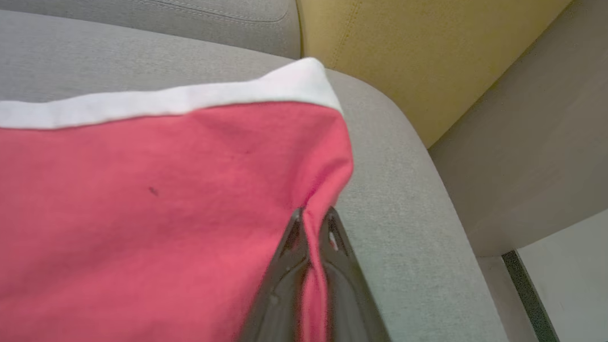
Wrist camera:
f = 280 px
Which one's further back, point x=174, y=99 or point x=339, y=30?
(a) point x=174, y=99
(b) point x=339, y=30
Answer:
b
Which one's further back, point x=361, y=223 or point x=121, y=151?
(a) point x=121, y=151
(b) point x=361, y=223
Answer:
b
Which one's further back, point x=32, y=146 or point x=114, y=47?
(a) point x=114, y=47
(b) point x=32, y=146
Answer:
a
Is point x=183, y=175 less than 5 inches out from the lens?
(a) Yes
(b) No
Answer:
b
What is the direct line distance between point x=121, y=151 and point x=32, y=146?
(a) 3.6 inches
(b) 1.8 inches
(c) 7.0 inches
Answer:
b
